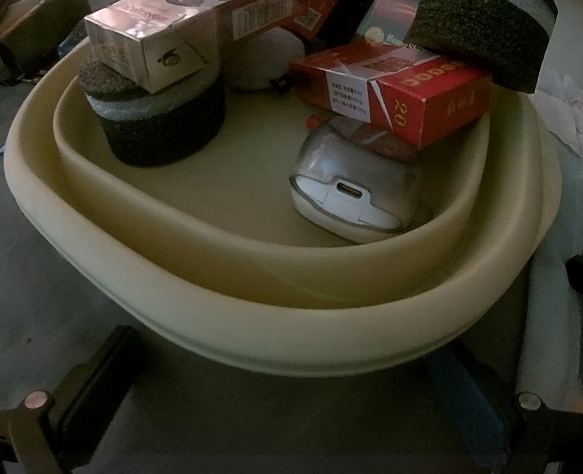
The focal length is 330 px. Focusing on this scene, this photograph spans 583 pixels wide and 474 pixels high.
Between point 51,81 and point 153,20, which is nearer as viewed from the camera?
point 153,20

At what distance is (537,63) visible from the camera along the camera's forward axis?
0.304ft

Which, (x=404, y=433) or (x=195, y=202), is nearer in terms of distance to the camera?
(x=404, y=433)

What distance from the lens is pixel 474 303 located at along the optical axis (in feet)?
0.227

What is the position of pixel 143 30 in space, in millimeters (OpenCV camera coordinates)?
(-48, -68, 88)

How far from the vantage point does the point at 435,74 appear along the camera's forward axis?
0.104 meters

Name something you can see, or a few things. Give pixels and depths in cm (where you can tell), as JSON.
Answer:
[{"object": "cream tray", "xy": [264, 306]}, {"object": "round dark sponge", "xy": [166, 121], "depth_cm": 11.9}, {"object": "red cigarette pack", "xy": [400, 93]}]

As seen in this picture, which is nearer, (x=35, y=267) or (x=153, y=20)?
(x=153, y=20)

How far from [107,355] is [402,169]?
0.106 meters

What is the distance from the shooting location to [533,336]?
10.3cm

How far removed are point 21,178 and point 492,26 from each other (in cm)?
17.8

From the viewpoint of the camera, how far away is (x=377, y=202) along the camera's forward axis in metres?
0.099

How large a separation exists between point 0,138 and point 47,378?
0.588 ft

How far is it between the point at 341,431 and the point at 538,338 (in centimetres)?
8.4

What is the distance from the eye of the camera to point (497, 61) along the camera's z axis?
0.098m

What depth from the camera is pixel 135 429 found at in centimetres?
8.7

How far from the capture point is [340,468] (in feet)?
0.276

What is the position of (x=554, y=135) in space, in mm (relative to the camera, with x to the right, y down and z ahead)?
(183, -70, 173)
